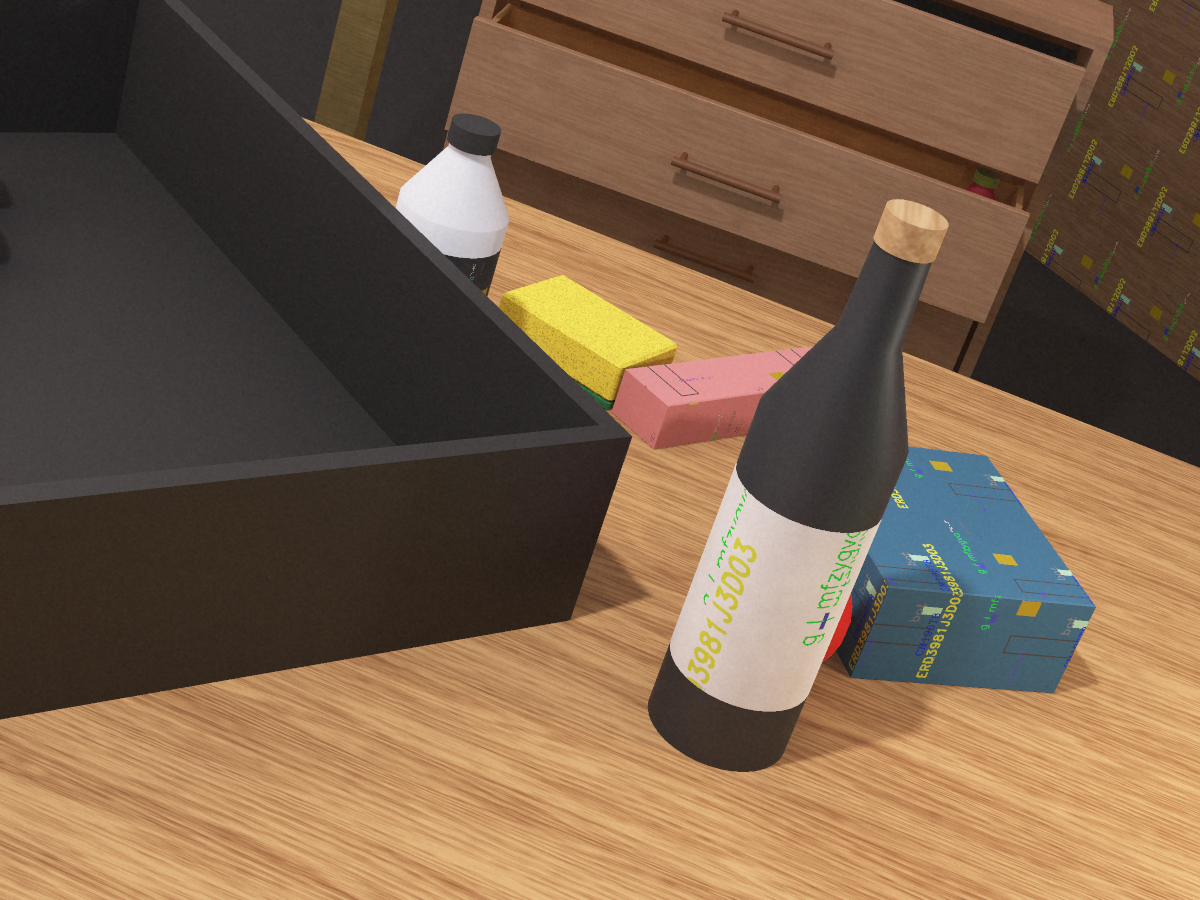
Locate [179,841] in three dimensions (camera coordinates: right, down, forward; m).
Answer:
(-0.183, 0.170, 0.902)

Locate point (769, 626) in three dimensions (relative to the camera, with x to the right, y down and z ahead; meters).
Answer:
(0.083, 0.086, 1.013)

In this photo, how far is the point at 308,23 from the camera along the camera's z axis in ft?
13.623

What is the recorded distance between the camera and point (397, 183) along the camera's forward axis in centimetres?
156.8

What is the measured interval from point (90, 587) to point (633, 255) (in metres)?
0.732

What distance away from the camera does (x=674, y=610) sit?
117.1 cm

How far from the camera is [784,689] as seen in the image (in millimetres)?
1036

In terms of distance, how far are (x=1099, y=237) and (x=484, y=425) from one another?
3096 millimetres

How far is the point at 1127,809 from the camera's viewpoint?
1130mm

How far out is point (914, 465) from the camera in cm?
126.5

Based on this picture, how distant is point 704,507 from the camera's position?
4.201 feet

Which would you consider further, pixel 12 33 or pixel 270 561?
pixel 12 33

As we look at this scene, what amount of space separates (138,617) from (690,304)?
26.39 inches

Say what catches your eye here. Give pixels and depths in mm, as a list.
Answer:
- sponge (586,335): 1358 mm
- bottle (797,518): 984 mm

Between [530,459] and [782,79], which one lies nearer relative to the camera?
[530,459]

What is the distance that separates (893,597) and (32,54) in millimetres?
713

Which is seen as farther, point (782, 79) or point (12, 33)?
point (782, 79)

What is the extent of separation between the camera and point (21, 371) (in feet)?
3.889
